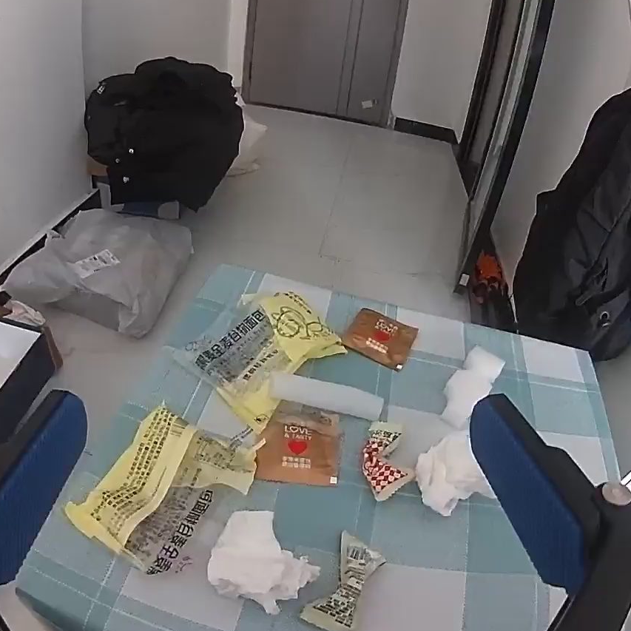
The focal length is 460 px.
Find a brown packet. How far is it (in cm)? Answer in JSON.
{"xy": [376, 335], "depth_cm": 42.7}
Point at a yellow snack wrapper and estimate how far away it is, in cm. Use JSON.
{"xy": [154, 495], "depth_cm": 26.7}
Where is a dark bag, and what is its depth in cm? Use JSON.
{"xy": [163, 125], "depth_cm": 105.4}
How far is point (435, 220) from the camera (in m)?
1.570
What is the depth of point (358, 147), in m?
2.077
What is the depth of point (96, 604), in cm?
21.0
